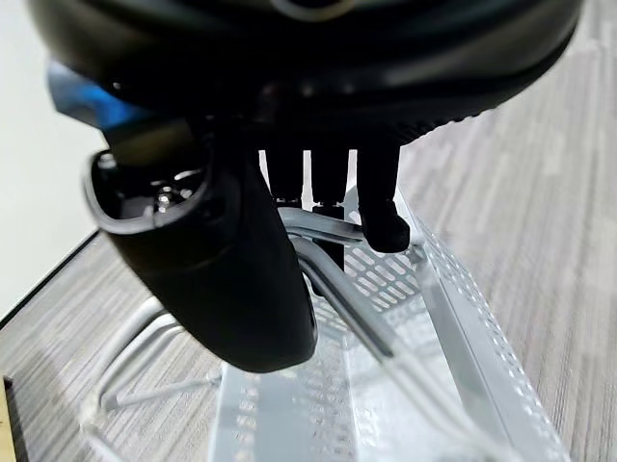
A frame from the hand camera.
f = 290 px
**what's the real distance the point at 595,271 to the point at 559,131
Use a full sentence.**
A string stretched from the point at 595,271 to the point at 559,131 would measure 53 cm.

**what is distance of the point at 453,367 to the camera
Use a full sentence.**
The estimated depth of the point at 453,367 from the camera is 18 cm.

**The point at 598,409 vs the point at 180,182: is the first one farther from the camera? True or false?**
True.

